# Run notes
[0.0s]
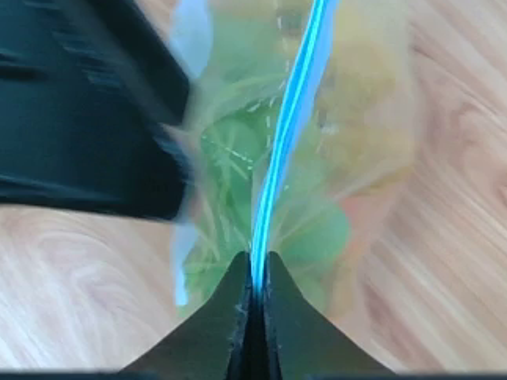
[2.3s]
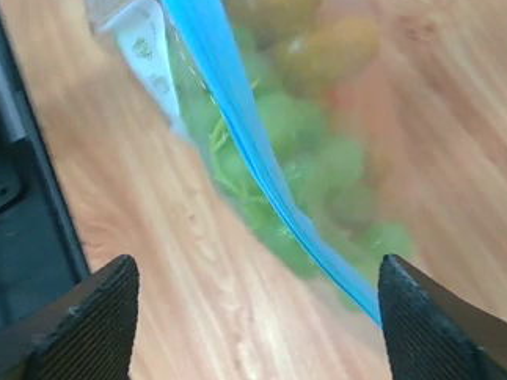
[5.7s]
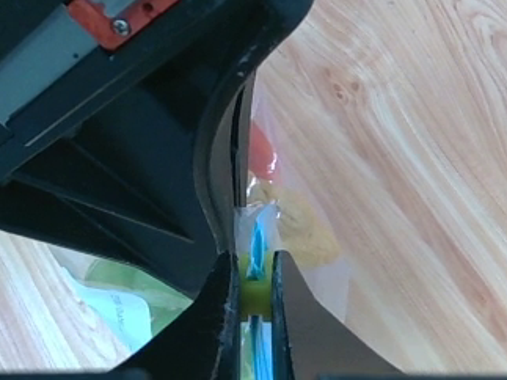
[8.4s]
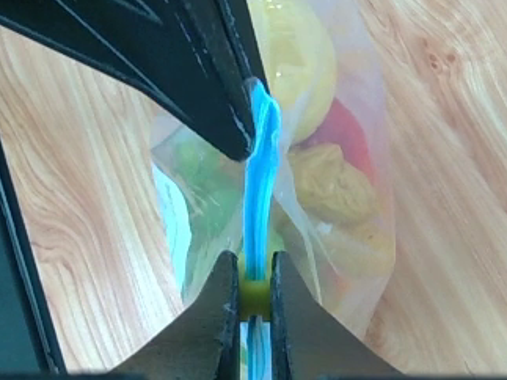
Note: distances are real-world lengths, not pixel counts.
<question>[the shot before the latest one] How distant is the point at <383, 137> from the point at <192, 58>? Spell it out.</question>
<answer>ten inches</answer>
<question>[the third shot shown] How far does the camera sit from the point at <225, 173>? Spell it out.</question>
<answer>five inches</answer>
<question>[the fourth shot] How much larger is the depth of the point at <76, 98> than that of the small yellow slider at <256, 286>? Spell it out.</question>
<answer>ten inches</answer>
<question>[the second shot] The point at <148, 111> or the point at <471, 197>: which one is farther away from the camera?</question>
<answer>the point at <148, 111></answer>
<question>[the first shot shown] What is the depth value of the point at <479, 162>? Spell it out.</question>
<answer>twelve inches</answer>
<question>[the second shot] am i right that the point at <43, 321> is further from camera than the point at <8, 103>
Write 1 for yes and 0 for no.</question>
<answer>0</answer>
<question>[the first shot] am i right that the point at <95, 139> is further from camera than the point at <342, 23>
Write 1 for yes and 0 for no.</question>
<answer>0</answer>
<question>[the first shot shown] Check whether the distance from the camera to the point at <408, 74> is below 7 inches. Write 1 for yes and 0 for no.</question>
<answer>0</answer>
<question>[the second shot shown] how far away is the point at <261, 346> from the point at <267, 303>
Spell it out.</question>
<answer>one inch</answer>
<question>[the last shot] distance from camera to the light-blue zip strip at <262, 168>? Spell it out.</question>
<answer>five inches</answer>
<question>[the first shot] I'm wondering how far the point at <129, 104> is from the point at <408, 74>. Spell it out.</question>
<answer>ten inches</answer>
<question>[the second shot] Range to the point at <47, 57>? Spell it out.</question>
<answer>twenty inches</answer>
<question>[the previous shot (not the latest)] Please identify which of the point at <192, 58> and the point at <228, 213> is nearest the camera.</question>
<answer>the point at <192, 58></answer>
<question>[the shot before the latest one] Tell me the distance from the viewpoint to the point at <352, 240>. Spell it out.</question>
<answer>thirteen inches</answer>
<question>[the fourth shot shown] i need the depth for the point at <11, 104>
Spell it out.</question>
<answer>sixteen inches</answer>
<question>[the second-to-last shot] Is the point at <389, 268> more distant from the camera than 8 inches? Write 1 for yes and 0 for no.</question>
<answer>1</answer>
